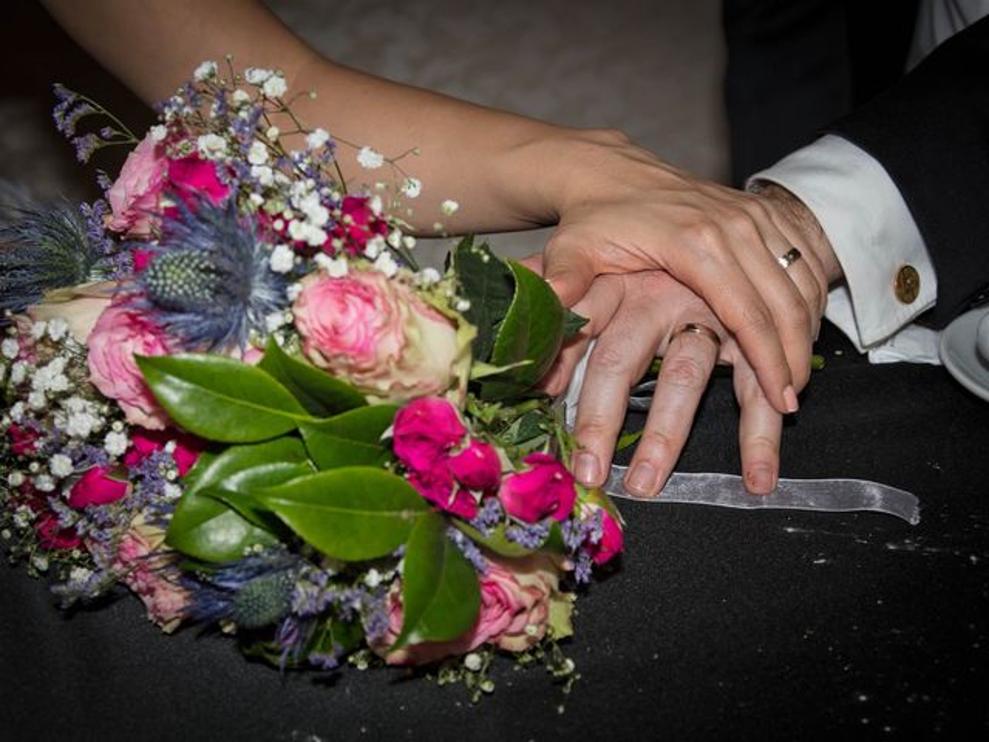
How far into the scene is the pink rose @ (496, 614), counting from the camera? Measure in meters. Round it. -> 0.55
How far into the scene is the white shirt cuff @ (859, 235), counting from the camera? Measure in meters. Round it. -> 0.72
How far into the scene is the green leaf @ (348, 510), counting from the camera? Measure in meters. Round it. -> 0.51
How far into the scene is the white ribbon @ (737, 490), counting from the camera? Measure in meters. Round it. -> 0.66
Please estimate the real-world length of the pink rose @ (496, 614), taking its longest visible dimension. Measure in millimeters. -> 69
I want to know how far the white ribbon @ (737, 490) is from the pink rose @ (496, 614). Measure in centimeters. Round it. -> 16
